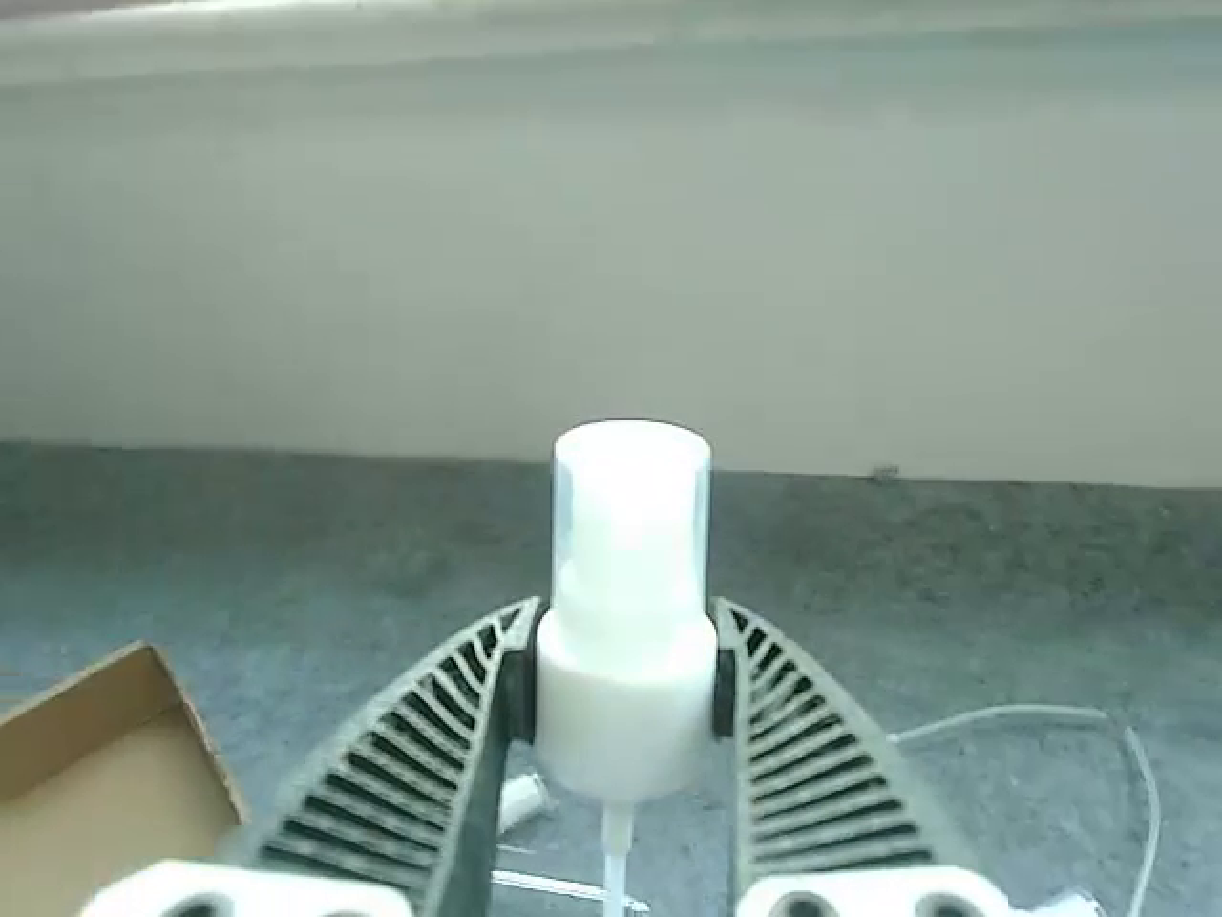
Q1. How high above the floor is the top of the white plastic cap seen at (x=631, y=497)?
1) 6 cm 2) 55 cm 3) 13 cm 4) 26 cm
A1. 4

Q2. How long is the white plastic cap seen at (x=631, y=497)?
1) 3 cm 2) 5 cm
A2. 1

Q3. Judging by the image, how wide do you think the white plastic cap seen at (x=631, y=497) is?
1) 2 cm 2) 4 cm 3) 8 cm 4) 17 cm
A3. 1

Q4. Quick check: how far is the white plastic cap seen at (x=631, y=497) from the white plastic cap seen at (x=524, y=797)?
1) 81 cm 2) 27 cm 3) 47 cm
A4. 2

